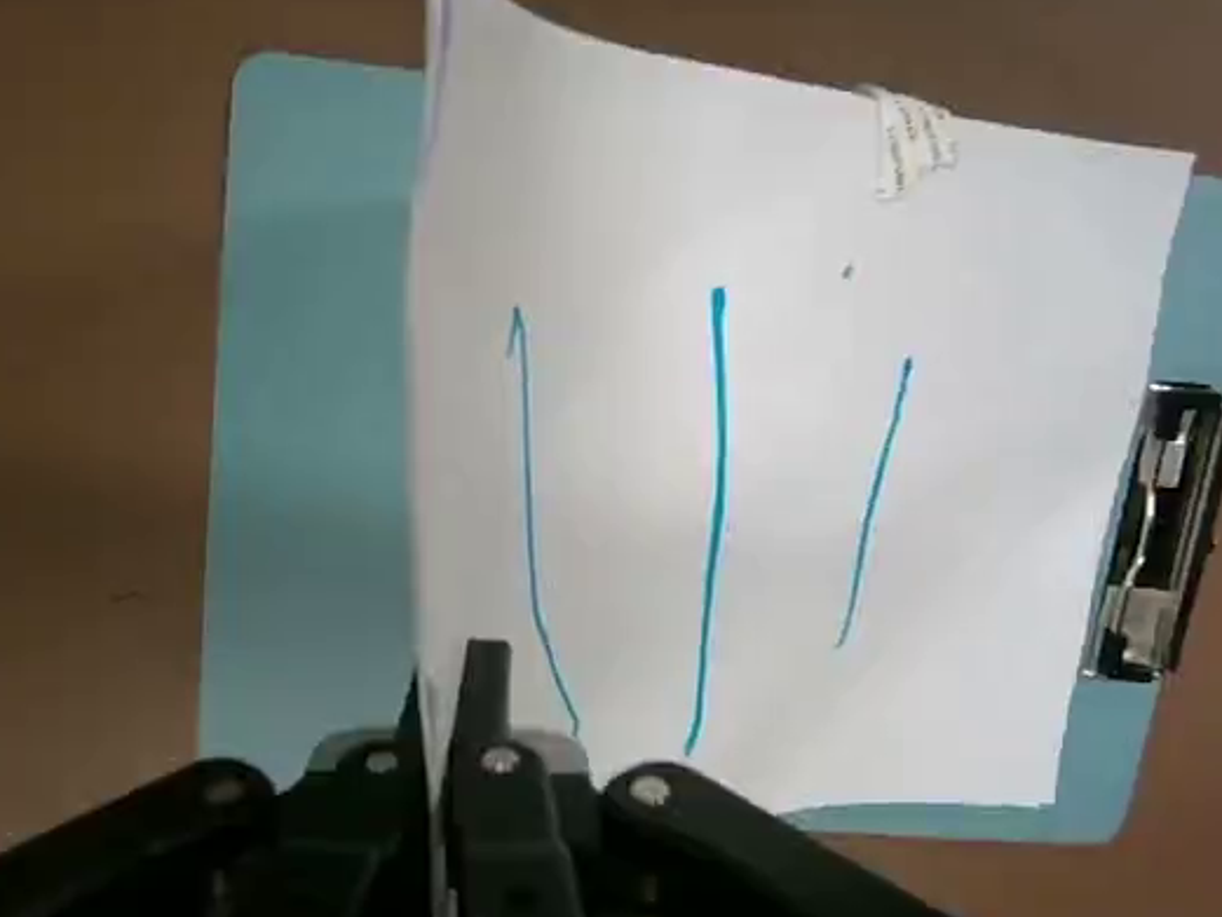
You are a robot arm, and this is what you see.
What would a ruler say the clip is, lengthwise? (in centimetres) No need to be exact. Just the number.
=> 10
